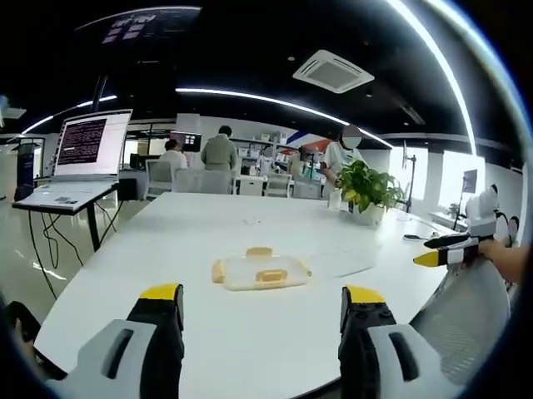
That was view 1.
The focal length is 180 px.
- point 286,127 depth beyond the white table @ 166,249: 5636 millimeters.
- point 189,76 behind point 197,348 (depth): 2565 millimeters.
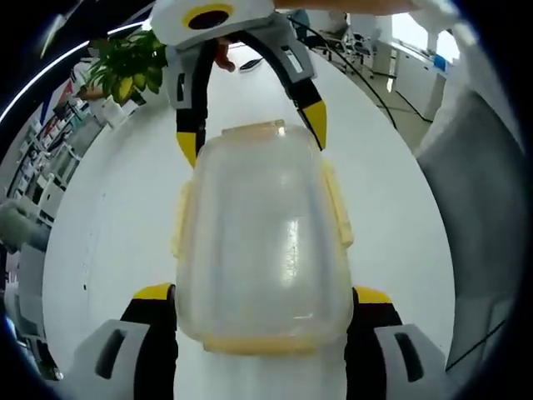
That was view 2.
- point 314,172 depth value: 109 millimeters.
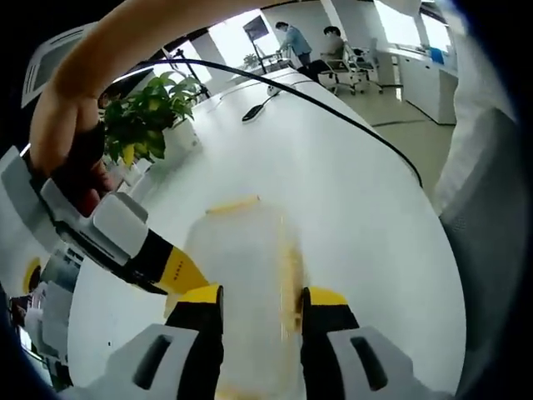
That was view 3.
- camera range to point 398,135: 1268 millimeters.
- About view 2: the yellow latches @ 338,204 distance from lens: 97 millimeters.
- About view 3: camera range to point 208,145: 522 millimeters.
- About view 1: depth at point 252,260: 396 millimeters.
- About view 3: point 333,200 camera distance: 225 millimeters.
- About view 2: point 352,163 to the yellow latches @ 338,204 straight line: 142 millimeters.
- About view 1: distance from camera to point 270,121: 5720 millimeters.
